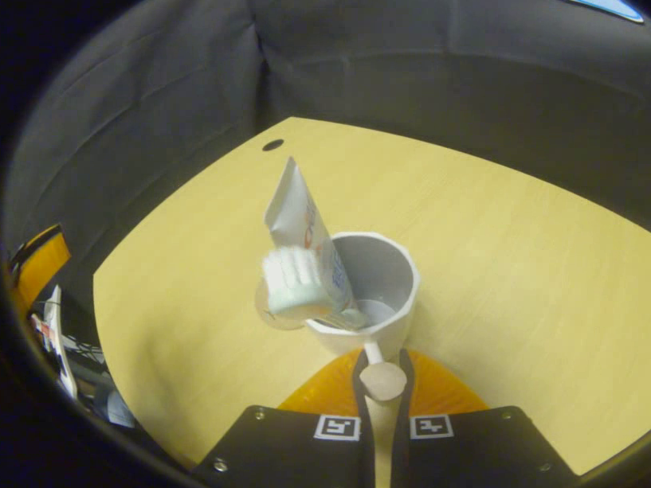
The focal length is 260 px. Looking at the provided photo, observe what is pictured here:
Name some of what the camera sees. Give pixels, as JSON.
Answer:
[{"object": "toothpaste", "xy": [296, 211]}, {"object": "white cup", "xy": [383, 319]}]

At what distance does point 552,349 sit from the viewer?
0.14 m

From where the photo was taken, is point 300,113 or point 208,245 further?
point 300,113

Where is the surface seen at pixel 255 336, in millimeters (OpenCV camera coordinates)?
(-75, 104, 247)

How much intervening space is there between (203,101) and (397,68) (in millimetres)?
670

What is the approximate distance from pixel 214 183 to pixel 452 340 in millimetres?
494

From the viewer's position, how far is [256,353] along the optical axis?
234 mm

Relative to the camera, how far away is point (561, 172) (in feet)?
0.93

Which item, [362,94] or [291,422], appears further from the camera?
[362,94]

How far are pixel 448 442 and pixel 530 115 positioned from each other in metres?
0.47

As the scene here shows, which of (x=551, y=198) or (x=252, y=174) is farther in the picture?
(x=252, y=174)

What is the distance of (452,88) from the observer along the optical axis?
14.13 inches

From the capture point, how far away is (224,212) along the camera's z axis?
400mm

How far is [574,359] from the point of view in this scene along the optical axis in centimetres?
12.3

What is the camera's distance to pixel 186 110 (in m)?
0.76

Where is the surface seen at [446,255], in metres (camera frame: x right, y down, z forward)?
(0.121, 0.013, 0.244)

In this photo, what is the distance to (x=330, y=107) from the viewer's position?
63.1cm

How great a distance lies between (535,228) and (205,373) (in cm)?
42.1
